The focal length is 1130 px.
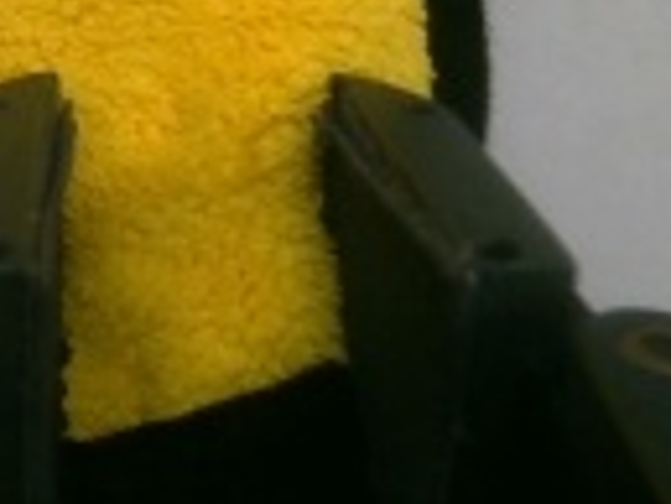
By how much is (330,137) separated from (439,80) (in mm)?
16

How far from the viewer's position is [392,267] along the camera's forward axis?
85 mm

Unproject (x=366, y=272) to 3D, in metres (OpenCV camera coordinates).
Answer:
(0.002, 0.001, 0.090)

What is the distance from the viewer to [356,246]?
9.1cm

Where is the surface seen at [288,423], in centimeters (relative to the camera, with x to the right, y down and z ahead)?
(-0.4, 1.4, 9.4)

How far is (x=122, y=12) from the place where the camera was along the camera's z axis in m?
0.10

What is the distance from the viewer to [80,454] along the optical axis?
9.1 centimetres

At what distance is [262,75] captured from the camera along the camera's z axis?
0.10 meters

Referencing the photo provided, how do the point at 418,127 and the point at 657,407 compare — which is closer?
the point at 657,407

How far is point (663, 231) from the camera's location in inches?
5.11

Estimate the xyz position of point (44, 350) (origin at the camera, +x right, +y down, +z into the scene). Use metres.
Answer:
(-0.019, 0.007, 0.075)

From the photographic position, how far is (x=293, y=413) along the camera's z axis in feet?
0.31

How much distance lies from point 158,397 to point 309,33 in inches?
1.34

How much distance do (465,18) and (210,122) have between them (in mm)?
36

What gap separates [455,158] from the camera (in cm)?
8.8

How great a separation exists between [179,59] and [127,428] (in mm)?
32

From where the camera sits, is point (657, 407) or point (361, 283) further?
point (361, 283)

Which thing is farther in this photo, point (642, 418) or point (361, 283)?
point (361, 283)

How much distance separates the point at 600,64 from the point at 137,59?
5.9cm

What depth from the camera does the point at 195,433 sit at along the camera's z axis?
0.09 m

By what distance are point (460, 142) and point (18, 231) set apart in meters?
0.04
